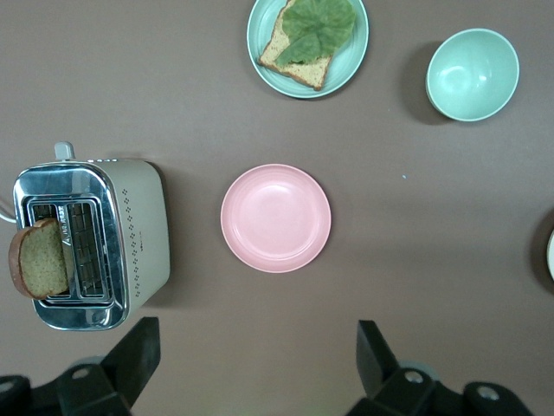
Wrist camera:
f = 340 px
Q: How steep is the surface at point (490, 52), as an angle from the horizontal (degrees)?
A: 42 degrees
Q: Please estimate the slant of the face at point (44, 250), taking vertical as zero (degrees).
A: 7 degrees
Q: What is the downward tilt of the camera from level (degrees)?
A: 80 degrees
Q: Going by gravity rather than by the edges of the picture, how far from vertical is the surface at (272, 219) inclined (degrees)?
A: 90 degrees
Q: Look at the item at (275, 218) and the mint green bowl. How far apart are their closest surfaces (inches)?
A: 8.9 inches
